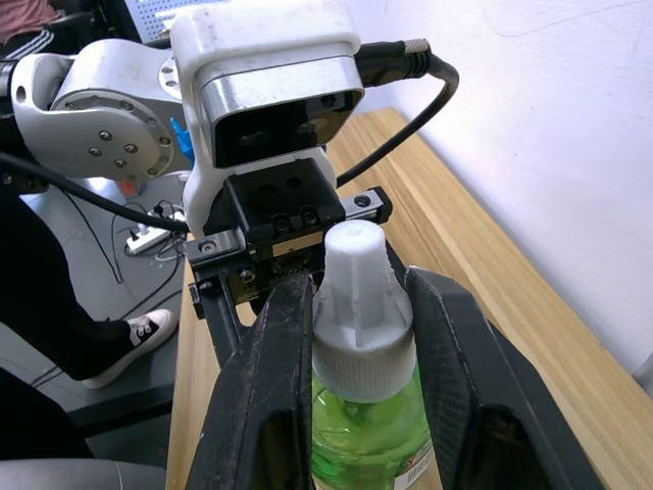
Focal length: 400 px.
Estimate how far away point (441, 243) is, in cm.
34.4
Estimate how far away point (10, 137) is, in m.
0.191
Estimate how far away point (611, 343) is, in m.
0.275
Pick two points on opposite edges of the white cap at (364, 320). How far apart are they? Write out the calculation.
True size ≈ 4.5 cm
Opposite edges: (364, 221), (364, 401)
Size in the image = 401 - 221 = 180 px
